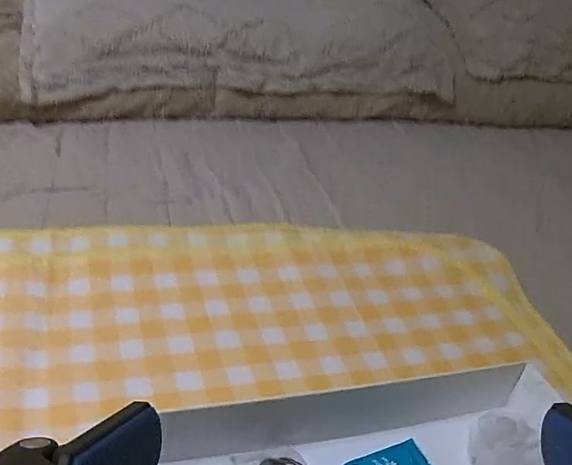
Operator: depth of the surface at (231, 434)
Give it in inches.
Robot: 13.8 inches
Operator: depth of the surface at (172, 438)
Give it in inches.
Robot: 13.3 inches
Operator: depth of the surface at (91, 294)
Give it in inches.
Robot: 18.7 inches
